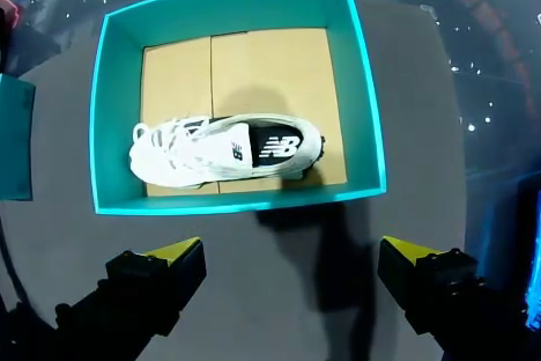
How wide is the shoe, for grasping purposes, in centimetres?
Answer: 7.8 cm
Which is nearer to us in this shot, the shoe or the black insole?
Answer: The shoe
